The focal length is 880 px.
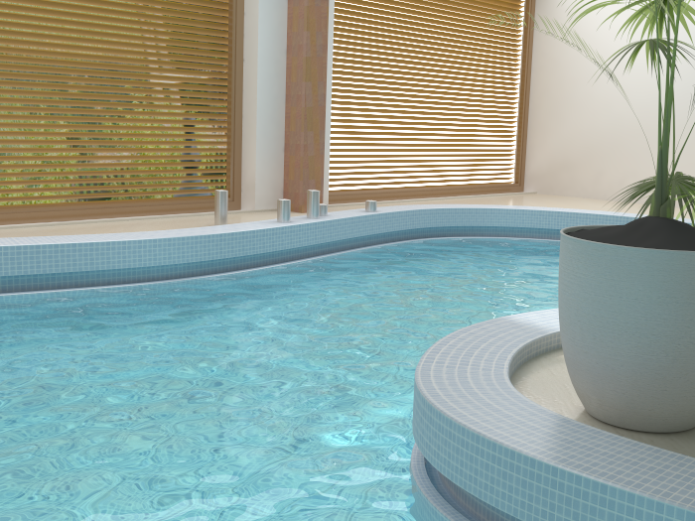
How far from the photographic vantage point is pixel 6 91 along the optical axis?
299 inches

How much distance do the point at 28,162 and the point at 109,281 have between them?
1117 cm

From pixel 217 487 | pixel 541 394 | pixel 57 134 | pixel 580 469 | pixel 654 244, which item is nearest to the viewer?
pixel 580 469

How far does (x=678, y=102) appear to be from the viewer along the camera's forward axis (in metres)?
11.2

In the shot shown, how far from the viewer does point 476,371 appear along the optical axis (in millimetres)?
3315

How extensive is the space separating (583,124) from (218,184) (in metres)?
5.62

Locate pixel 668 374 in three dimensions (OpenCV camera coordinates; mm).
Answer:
(1032, 367, 2778)

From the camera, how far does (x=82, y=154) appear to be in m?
17.4

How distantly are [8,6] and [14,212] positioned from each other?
67.7 inches

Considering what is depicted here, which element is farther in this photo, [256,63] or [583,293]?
[256,63]

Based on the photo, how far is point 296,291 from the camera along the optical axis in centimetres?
643

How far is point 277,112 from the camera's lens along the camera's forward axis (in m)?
9.11

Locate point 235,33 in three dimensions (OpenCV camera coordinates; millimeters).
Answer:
(-1116, -2281, 8886)

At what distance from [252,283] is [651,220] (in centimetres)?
412

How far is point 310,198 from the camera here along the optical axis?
26.2ft

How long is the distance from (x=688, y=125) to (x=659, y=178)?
8987mm

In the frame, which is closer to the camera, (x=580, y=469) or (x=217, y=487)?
(x=580, y=469)

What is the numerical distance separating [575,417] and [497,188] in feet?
31.8

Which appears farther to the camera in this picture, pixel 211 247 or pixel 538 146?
pixel 538 146

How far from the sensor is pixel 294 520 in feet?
9.24

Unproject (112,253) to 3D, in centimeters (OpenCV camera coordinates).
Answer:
(-165, -5, 632)

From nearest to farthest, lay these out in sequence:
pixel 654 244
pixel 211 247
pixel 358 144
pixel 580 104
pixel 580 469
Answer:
pixel 580 469, pixel 654 244, pixel 211 247, pixel 358 144, pixel 580 104

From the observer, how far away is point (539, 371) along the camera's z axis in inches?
143
